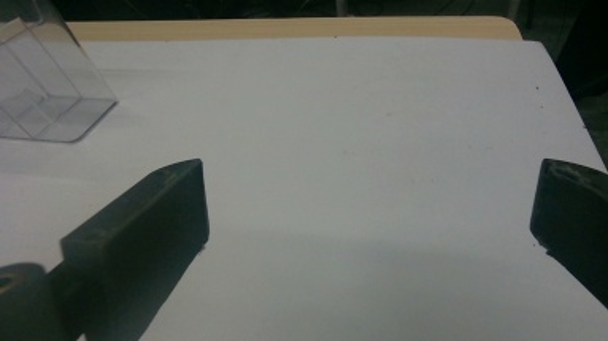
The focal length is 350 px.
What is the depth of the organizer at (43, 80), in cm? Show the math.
Real size ≈ 10.1 cm
Opposite edges: (58, 11), (58, 141)
Size in pixels = 141 − 11 = 130 px
Depth = focal length × real size / size in pixels = 350 × 10.1 / 130 = 27.2 cm
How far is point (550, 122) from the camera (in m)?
0.250
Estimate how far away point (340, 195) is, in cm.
22.2
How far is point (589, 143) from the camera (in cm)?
23.4
